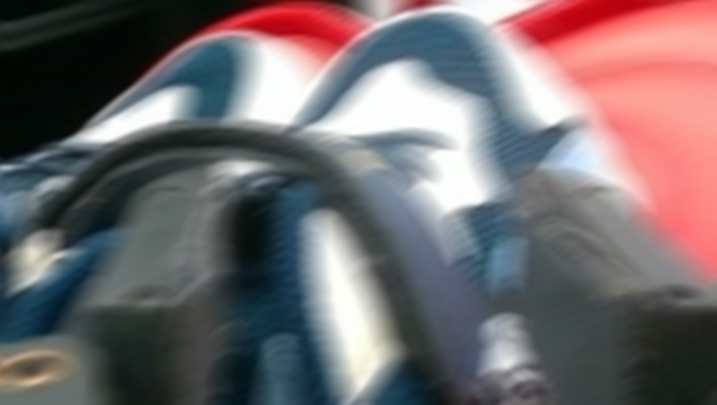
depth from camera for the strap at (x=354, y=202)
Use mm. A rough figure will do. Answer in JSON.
{"answer_mm": 114}
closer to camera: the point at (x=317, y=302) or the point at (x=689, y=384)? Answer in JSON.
{"answer": "point at (x=689, y=384)"}
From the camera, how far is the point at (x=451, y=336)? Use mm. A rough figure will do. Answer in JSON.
{"answer_mm": 104}
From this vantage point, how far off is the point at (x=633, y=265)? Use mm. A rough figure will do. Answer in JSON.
{"answer_mm": 81}
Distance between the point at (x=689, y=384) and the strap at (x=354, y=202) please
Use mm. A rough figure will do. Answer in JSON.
{"answer_mm": 51}
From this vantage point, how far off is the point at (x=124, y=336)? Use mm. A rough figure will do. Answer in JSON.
{"answer_mm": 69}
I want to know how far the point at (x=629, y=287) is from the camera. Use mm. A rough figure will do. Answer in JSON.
{"answer_mm": 78}
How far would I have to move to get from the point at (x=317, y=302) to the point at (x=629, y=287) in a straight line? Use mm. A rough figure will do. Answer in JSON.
{"answer_mm": 42}
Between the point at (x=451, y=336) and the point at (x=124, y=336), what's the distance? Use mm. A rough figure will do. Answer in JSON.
{"answer_mm": 47}
